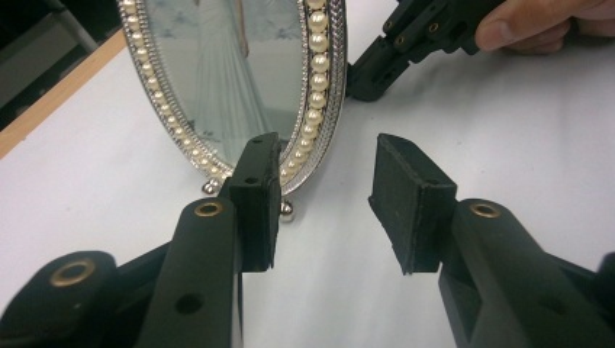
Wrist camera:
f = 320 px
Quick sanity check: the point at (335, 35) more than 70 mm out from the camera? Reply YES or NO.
YES
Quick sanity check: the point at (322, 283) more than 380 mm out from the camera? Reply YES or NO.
NO
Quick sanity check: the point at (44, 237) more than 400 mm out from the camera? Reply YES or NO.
NO
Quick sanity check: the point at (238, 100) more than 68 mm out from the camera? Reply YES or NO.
YES
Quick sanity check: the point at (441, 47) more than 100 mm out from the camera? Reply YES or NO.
YES
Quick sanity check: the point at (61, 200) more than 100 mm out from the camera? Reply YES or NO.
YES
